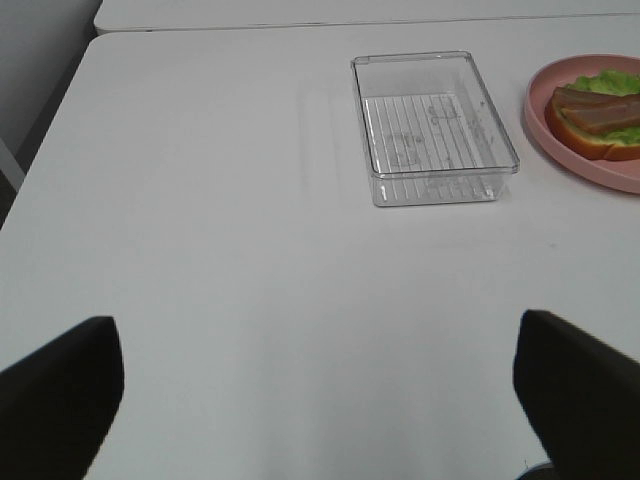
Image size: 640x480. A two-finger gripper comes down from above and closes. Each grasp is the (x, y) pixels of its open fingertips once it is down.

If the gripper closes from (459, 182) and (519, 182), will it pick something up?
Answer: No

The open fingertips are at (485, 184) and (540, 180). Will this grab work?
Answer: No

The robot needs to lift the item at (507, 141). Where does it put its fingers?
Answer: [[457, 127], [505, 122]]

